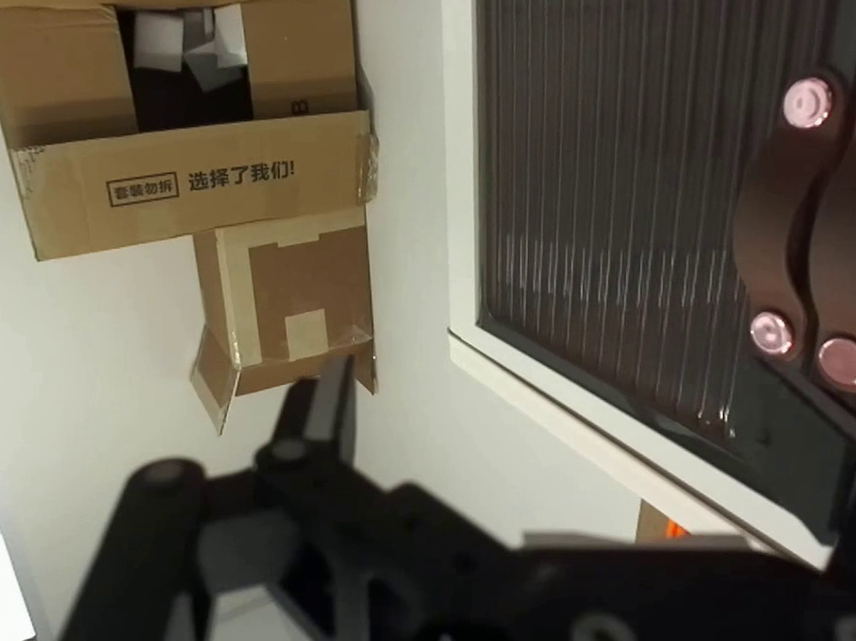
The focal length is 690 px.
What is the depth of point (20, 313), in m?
1.320
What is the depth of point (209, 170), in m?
1.151
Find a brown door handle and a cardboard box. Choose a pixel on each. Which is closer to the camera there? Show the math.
Brown door handle: pixel (792, 166), depth ≈ 21.9 cm
Cardboard box: pixel (123, 188), depth ≈ 108.0 cm
Depths: 21.9 < 108.0
Closer: brown door handle
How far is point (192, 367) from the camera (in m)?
1.530
